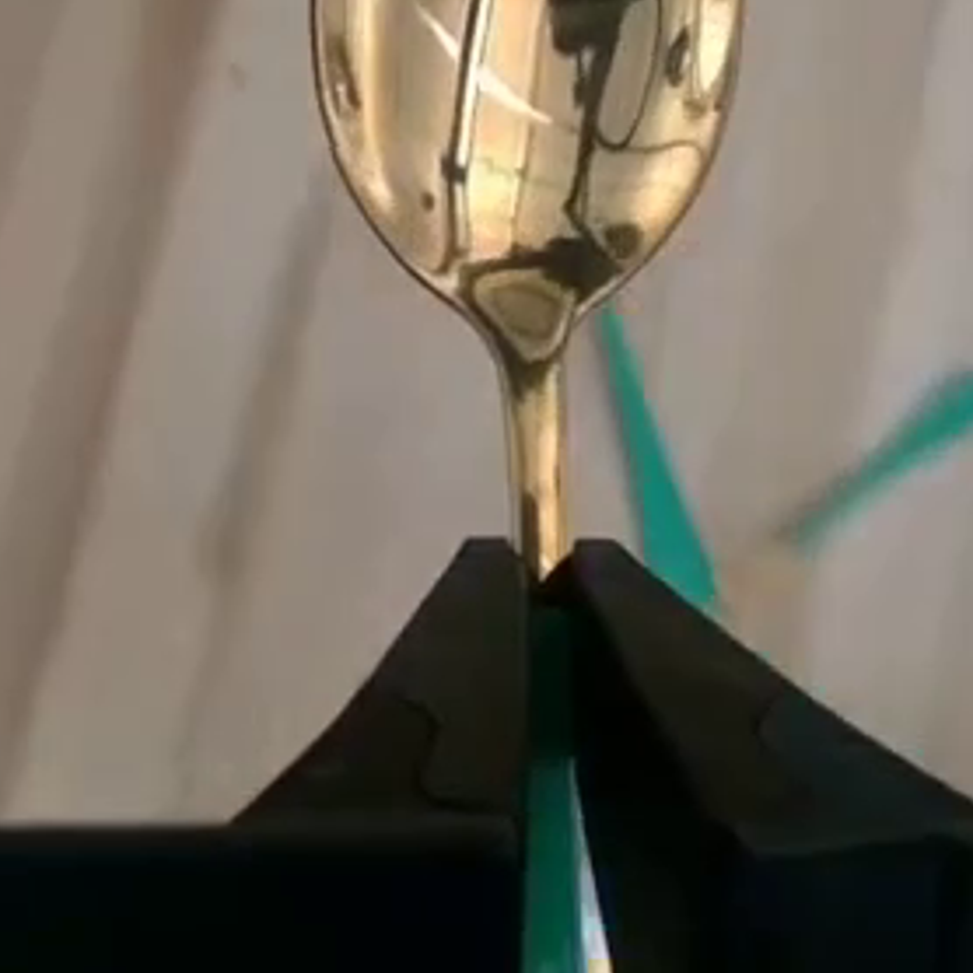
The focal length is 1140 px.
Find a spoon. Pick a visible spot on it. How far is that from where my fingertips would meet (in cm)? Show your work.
Where the fingertips would meet: at (533, 582), depth: about 10.9 cm
Spoon: at (523, 40), depth: about 9.7 cm
Ahead = object depth - fingertip depth = 9.7 - 10.9 = -1.2 cm
Right of the fingertips: about -0.2 cm
Down from the fingertips: about -4.8 cm
Distance = sqrt(ahead^2 + right^2 + down^2) = sqrt((-1.2)^2 + (-0.2)^2 + (-4.8)^2) = 5.0 cm
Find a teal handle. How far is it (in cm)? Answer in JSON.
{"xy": [530, 596], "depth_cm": 9.3}
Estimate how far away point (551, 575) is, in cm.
9.9
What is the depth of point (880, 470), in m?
0.383
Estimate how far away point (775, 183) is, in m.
0.380
